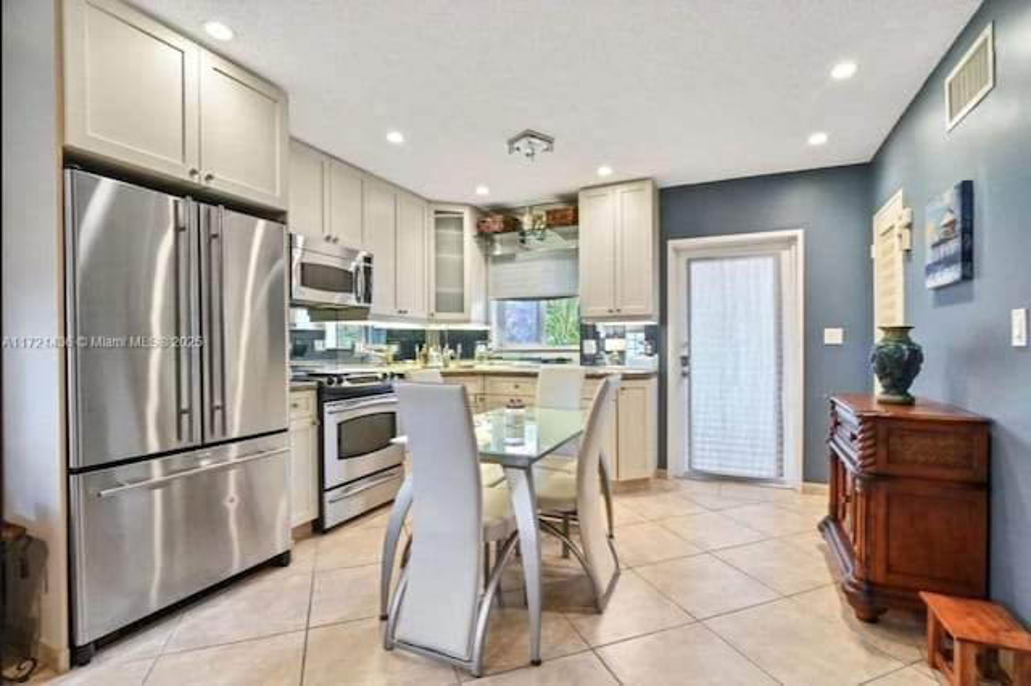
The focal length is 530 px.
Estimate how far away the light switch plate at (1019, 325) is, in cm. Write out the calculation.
Endpoints: (1019, 308), (1019, 347)
Real span ≈ 13.4 cm
Span in pixels = 347 - 308 = 39 px
Depth = focal length × real span / span in pixels = 530 × 13.4 / 39 = 182.1 cm
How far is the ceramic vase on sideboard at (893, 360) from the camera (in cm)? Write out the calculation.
Endpoints: (897, 325), (897, 404)
Real span ≈ 34.9 cm
Span in pixels = 404 - 325 = 79 px
Depth = focal length × real span / span in pixels = 530 × 34.9 / 79 = 234.1 cm
